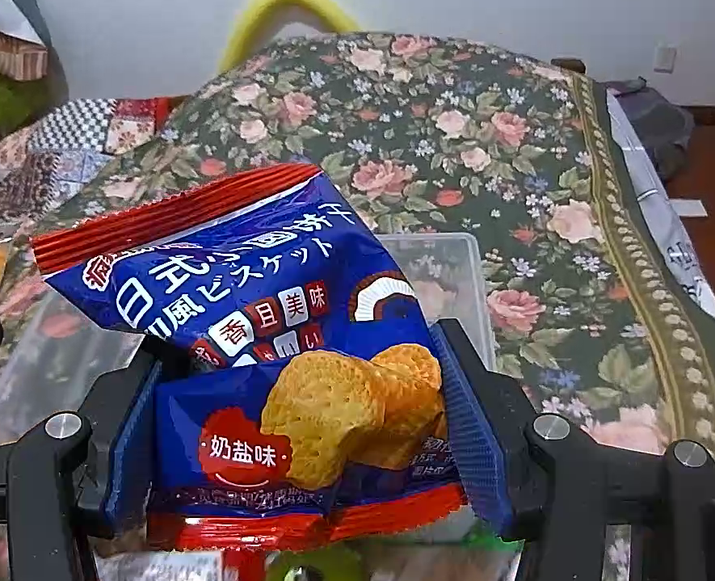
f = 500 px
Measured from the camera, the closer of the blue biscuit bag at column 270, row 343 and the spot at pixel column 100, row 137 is the blue biscuit bag at column 270, row 343.
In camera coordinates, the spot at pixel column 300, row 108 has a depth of 585 mm.
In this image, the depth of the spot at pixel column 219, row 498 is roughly 90 mm.
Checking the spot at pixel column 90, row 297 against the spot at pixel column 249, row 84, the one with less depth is the spot at pixel column 90, row 297.
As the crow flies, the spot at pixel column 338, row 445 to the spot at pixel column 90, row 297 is 60 mm.
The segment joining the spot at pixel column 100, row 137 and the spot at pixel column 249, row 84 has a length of 514 mm.
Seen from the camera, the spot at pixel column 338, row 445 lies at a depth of 89 mm.
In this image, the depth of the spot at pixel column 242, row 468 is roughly 88 mm.
